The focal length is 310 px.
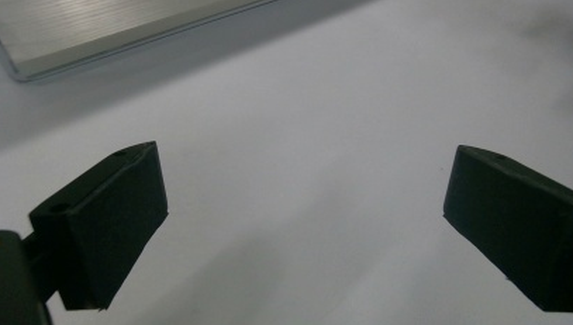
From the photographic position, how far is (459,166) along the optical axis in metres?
0.088

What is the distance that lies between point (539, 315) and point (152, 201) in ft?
0.579

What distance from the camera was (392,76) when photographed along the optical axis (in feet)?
0.764

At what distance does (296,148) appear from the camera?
0.593 feet

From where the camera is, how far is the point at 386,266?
0.479ft

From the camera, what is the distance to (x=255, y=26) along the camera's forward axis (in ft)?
0.810

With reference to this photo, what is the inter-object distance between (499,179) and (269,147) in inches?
4.77

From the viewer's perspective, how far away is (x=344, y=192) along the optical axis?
167 mm

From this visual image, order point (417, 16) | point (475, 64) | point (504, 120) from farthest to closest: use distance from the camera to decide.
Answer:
point (417, 16) → point (475, 64) → point (504, 120)

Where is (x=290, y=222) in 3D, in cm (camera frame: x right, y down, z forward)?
(0.2, 3.0, 15.3)

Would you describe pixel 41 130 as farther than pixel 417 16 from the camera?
No

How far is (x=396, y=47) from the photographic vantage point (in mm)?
257

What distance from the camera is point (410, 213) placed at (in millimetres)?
165

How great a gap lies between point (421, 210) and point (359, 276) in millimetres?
54

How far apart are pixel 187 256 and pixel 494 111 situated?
231mm

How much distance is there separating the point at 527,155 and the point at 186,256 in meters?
0.220

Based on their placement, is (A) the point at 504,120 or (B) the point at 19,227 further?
(A) the point at 504,120

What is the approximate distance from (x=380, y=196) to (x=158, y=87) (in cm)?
15.1

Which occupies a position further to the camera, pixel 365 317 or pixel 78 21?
pixel 78 21

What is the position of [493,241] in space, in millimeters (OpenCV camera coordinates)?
(53, 20, 78)

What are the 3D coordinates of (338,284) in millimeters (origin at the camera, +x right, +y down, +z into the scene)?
(24, 56, 138)

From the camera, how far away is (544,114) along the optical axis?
23.1cm

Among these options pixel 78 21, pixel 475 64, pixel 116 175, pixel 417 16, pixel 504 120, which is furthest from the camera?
pixel 417 16
